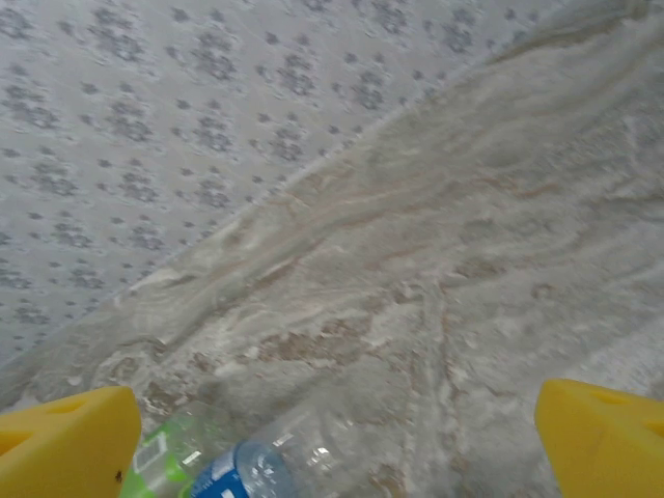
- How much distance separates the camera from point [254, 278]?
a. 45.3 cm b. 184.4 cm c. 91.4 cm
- a.
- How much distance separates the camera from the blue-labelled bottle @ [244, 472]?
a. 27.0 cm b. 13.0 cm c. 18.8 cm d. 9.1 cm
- a.
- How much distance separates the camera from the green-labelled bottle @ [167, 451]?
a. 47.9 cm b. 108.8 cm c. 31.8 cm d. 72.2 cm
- c.
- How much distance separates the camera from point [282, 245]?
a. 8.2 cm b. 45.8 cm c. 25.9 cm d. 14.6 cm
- b.
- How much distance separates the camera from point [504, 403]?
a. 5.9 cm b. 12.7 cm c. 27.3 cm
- c.
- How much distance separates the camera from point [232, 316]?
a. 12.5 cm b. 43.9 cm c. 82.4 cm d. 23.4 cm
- b.
